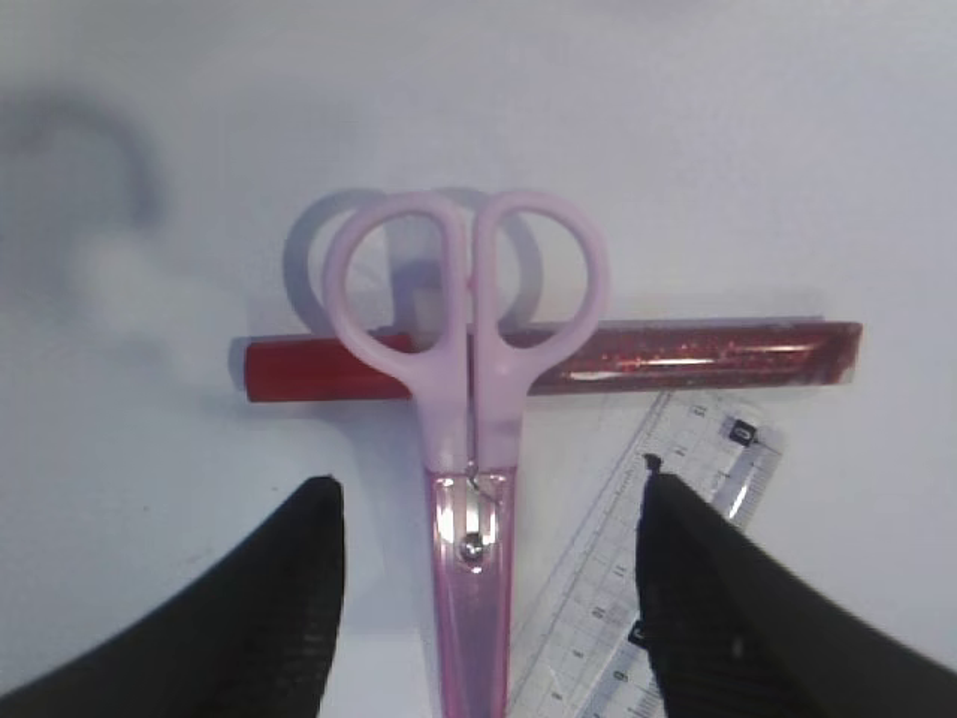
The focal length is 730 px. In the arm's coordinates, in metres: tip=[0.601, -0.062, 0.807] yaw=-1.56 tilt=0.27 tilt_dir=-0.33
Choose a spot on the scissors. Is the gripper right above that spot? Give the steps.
Scissors: pixel (470, 464)
Going straight down, the gripper lands at: (480, 480)
Error right in the picture ≈ -0.002 m
Error up in the picture ≈ 0.003 m
Picture right, in the arm's axes = (cos(yaw), sin(yaw)) = (cos(-1.56), sin(-1.56)) = (0.011, -1.000)
Picture up, in the arm's axes = (-sin(yaw), cos(yaw)) = (1.000, 0.011)
Move = error right × picture right + error up × picture up = -0.002 × (0.011, -1.000) + 0.003 × (1.000, 0.011) = (0.003, 0.002) m
New position = tip + move = (0.601, -0.062) + (0.003, 0.002) = (0.604, -0.060) m
Length of the move = √(0.003² + 0.002²) = 0.004 m
Lined up (within 0.02 m)? 0.004 < 0.02, so yes
